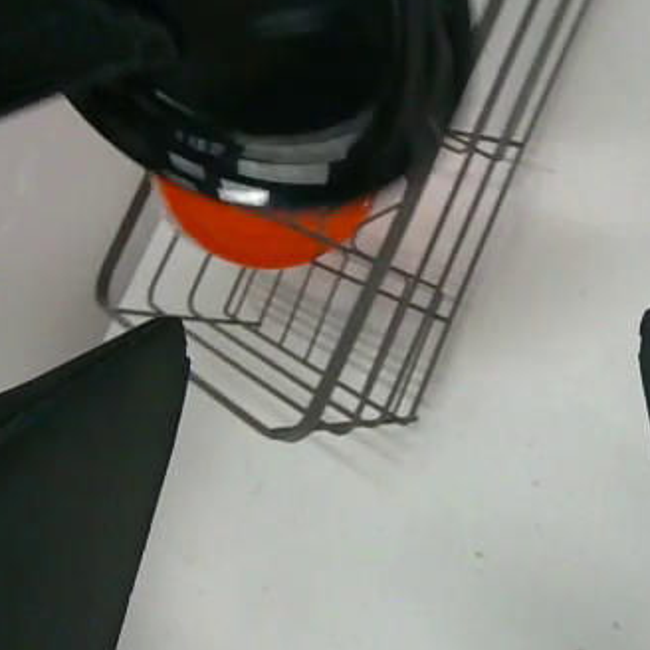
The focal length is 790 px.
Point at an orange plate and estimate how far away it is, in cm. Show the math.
Pixel: (252, 240)
Endpoints: (177, 220), (349, 237)
Size in the image = √((349 - 177)² + (237 - 220)²) = 173 px
Physical size ≈ 11.3 cm
Distance = focal length × physical size / size in the image = 790 × 11.3 / 173 = 51.6 cm
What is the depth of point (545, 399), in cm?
41.1
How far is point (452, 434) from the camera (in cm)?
44.1
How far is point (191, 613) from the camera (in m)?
0.523
